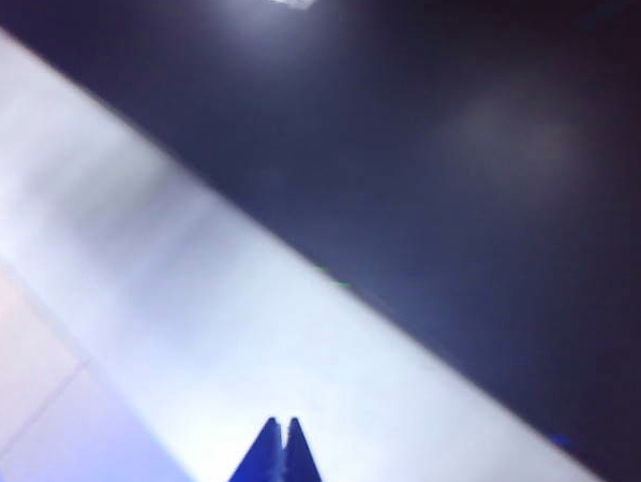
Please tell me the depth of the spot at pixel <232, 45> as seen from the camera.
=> 18.4 centimeters
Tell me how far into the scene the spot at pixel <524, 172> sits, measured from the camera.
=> 12.5 centimeters
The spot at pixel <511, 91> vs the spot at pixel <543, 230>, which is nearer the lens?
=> the spot at pixel <543, 230>
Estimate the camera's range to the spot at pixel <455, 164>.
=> 13.2 centimeters
